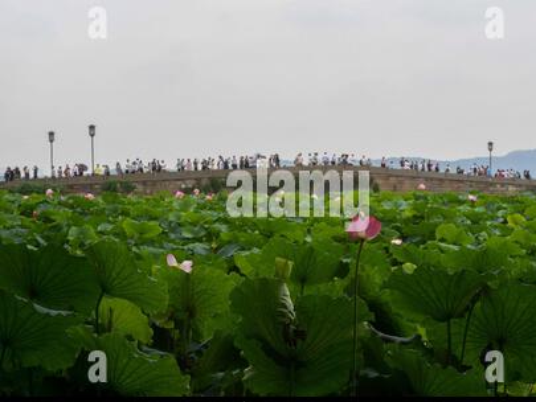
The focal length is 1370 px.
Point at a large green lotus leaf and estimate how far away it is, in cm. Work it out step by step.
Location: (294, 340)
Endpoints: (232, 302), (348, 374)
Size in the image = √((348 − 232)² + (374 − 302)²) = 137 px
Real size ≈ 43.9 cm
Depth = focal length × real size / size in the image = 1370 × 43.9 / 137 = 439.0 cm
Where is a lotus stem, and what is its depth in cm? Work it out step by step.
Location: (356, 320)
Endpoints: (354, 396), (361, 240)
Size in the image = √((361 − 354)² + (396 − 240)²) = 156 px
Real size ≈ 49.8 cm
Depth = focal length × real size / size in the image = 1370 × 49.8 / 156 = 437.3 cm
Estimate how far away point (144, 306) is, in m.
4.96
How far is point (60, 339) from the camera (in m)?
4.34
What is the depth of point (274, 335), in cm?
438.4
